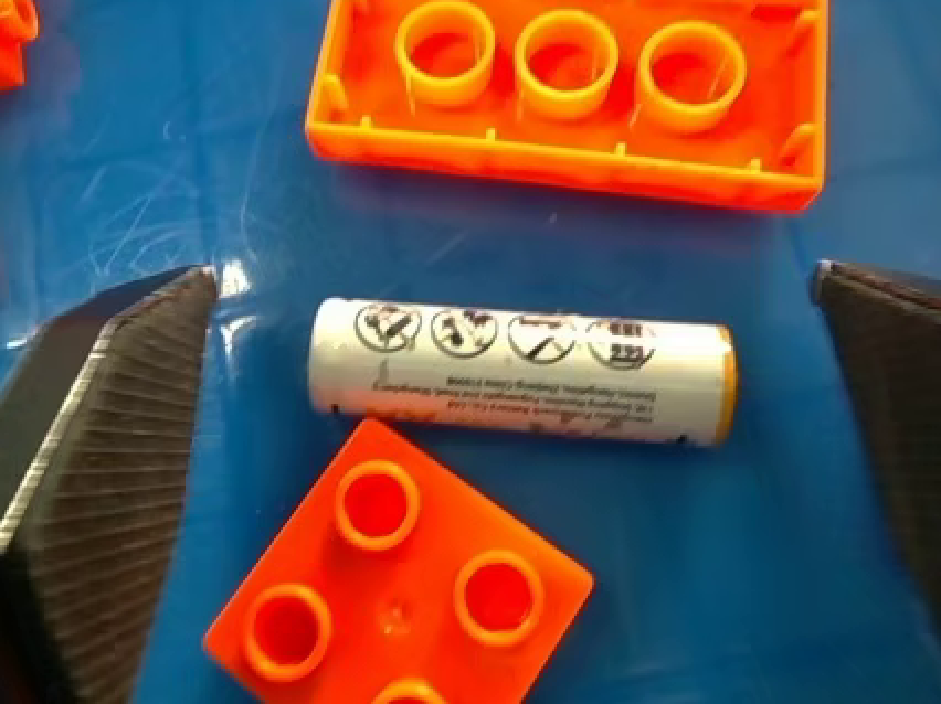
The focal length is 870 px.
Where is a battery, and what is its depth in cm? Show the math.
Location: (571, 376)
Edge pixels: (311, 354), (734, 387)
Apparent size = sqrt((734 - 311)^2 + (387 - 354)^2) = 424 px
True size: about 4.9 cm
Distance = focal length * true size / apparent size = 870 * 4.9 / 424 = 10.1 cm
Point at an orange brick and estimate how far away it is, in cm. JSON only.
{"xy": [405, 610], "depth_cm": 9.3}
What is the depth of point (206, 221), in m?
0.12
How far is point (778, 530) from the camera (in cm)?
10.1
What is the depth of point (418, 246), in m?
0.12
